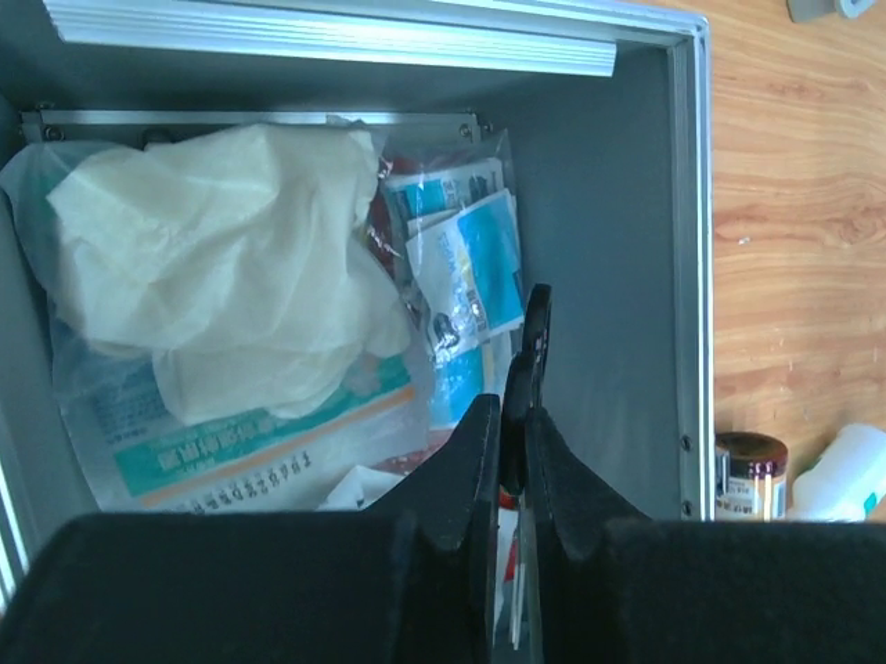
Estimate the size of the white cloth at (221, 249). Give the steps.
Actual span ≈ 6.9 cm
Endpoints: (202, 137), (248, 409)
Apparent span = √((248 − 202)² + (409 − 137)²) = 276 px
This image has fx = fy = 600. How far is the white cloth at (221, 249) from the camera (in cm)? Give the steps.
Distance = focal length × actual span / apparent span = 600 × 6.9 / 276 = 15.0 cm
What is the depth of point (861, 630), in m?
0.031
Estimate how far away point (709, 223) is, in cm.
15.8
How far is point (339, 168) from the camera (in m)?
0.160
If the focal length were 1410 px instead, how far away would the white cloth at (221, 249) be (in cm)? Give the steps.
Distance = focal length × actual span / apparent span = 1410 × 6.9 / 276 = 35.2 cm
